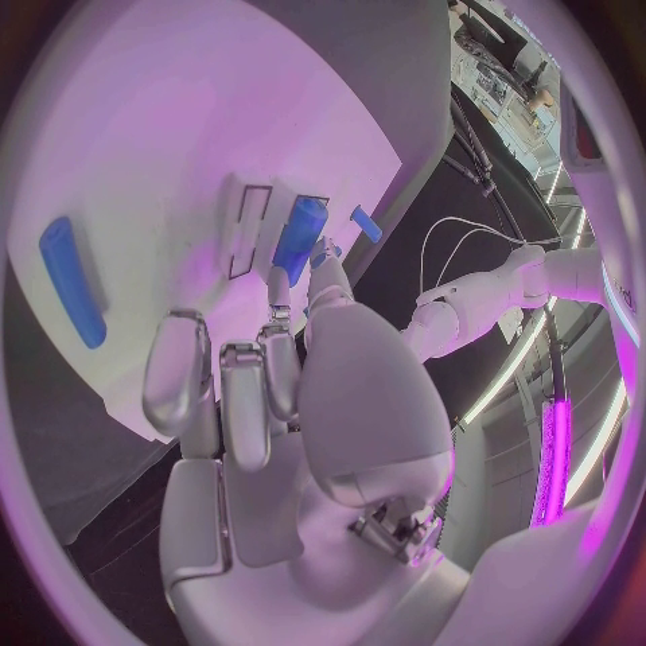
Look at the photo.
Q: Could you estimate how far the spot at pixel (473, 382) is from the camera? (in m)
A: 0.829 metres.
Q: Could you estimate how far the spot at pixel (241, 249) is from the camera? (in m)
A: 0.103 metres.
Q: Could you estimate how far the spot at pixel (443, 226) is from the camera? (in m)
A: 0.548 metres.
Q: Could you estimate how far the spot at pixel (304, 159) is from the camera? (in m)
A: 0.102 metres.
